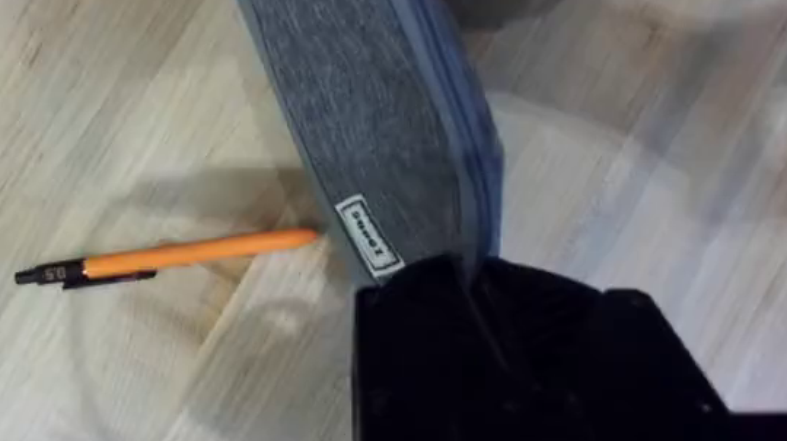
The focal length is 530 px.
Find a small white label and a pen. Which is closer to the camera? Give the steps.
Small white label: at (382, 261), depth ~ 23.1 cm
Pen: at (130, 265), depth ~ 25.7 cm
Compare the depths: 23.1 < 25.7
Closer to the camera: small white label
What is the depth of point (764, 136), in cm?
29.4
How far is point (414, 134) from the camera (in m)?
0.211
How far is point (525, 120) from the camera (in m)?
0.284
